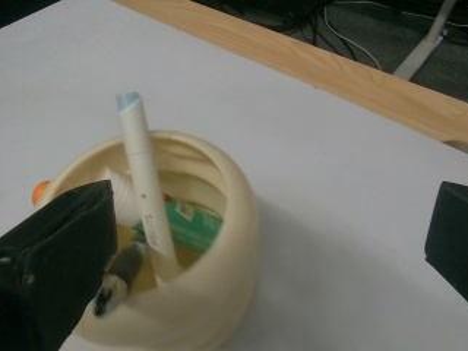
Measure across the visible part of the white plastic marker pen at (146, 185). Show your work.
Actual span ≈ 1.0 cm
Endpoints: (135, 188), (158, 183)
Span in pixels = √((158 - 135)² + (188 - 183)²) = 24 px
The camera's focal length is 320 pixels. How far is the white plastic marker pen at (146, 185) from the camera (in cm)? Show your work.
Distance from the camera = focal length · actual span / span in pixels = 320 · 1.0 / 24 = 13.3 cm
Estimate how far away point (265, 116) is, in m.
0.305
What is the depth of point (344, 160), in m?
0.271
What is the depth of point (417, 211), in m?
0.240
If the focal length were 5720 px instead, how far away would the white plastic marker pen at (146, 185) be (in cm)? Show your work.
Distance from the camera = focal length · actual span / span in pixels = 5720 · 1.0 / 24 = 238.3 cm
